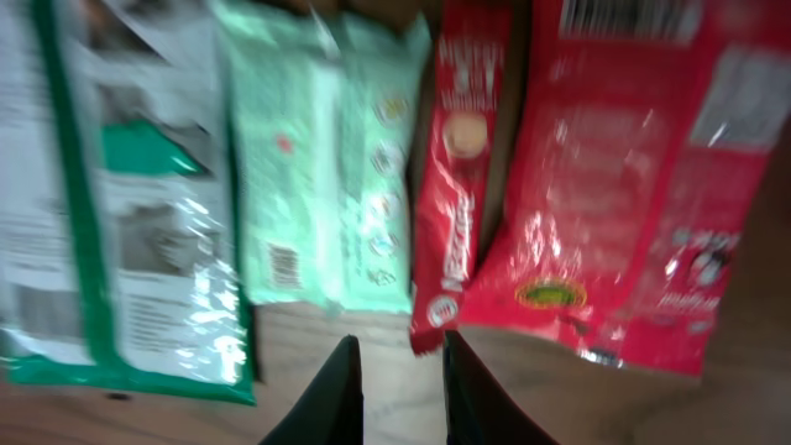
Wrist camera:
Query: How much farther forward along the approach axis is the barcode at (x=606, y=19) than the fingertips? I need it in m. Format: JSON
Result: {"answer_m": 0.082}
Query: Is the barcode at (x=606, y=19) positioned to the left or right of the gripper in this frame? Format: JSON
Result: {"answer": "right"}
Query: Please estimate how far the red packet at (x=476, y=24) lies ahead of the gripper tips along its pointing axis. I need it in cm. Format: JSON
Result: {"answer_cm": 9.8}
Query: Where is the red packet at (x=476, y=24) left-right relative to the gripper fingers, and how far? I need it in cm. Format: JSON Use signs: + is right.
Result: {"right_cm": 3.2}
